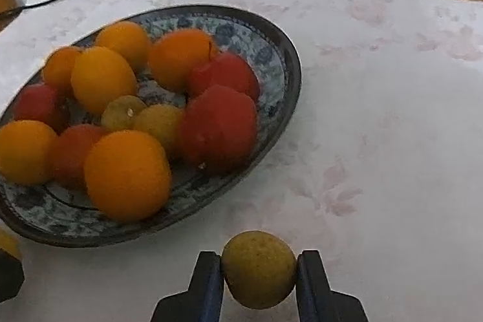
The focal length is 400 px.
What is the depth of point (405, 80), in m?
0.20
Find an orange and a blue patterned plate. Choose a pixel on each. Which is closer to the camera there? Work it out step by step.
Orange: at (125, 168), depth ≈ 13.7 cm
Blue patterned plate: at (50, 215), depth ≈ 16.2 cm
Comparison: 13.7 < 16.2
Closer: orange
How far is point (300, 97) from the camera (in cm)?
19.8
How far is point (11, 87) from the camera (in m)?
0.26
